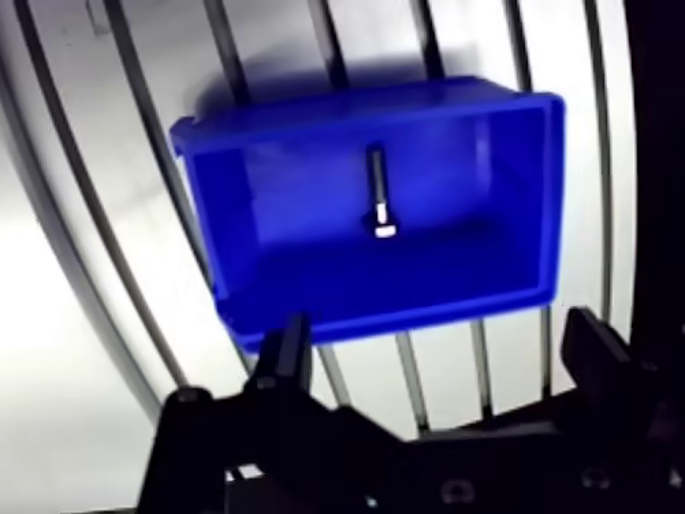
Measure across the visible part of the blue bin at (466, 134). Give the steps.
Real size ≈ 16.9 cm
Edge pixels: (204, 238), (562, 180)
Apparent size = √((562 - 204)² + (238 - 180)²) = 363 px
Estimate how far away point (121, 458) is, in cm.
34.6
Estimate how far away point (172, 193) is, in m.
0.28
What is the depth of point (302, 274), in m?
0.28
